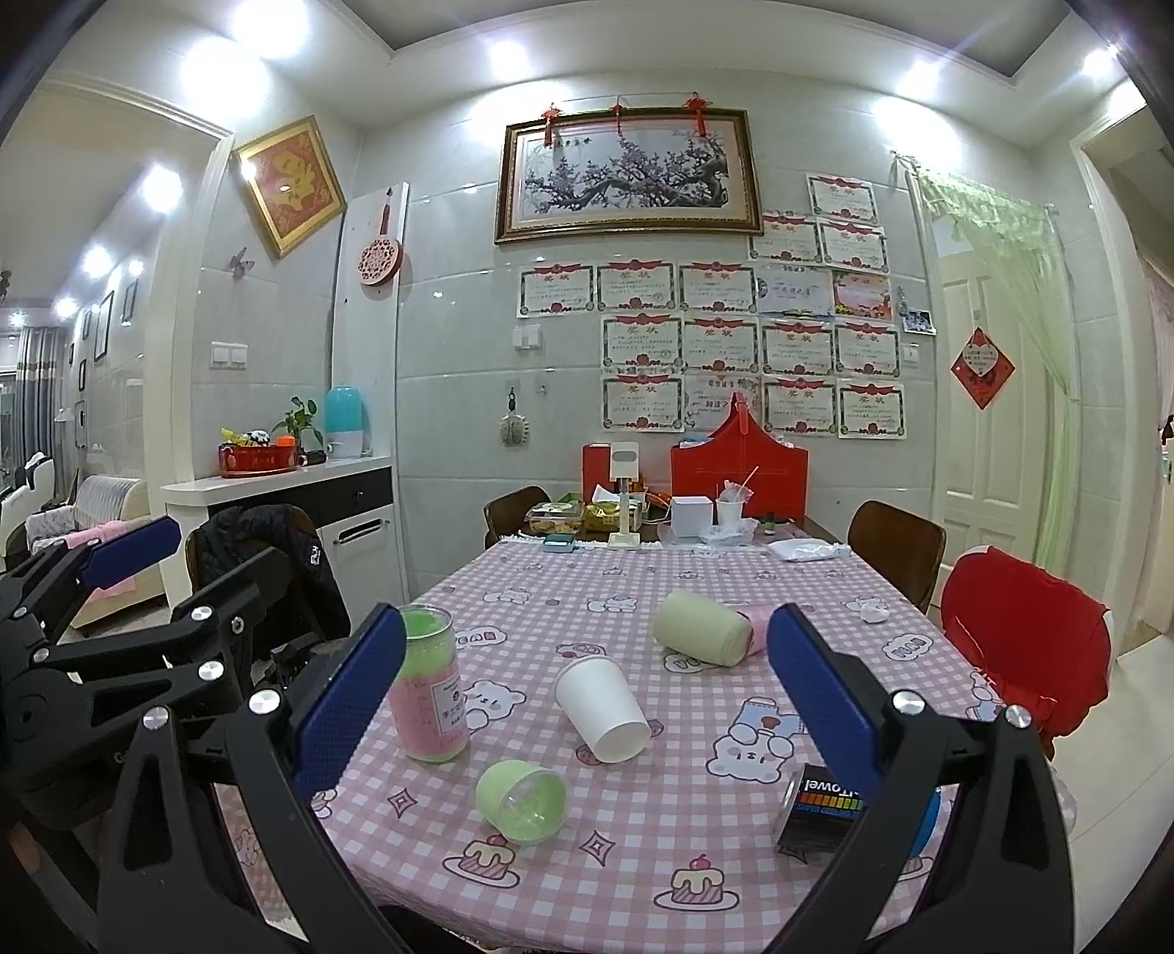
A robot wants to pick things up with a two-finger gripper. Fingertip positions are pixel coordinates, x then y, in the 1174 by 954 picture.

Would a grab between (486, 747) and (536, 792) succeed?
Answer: No

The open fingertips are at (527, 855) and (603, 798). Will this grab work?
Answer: No

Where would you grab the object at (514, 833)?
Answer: [[476, 811], [575, 781]]

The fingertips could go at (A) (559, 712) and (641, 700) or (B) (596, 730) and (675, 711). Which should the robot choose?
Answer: A

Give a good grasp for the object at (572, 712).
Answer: [[561, 718], [643, 702]]

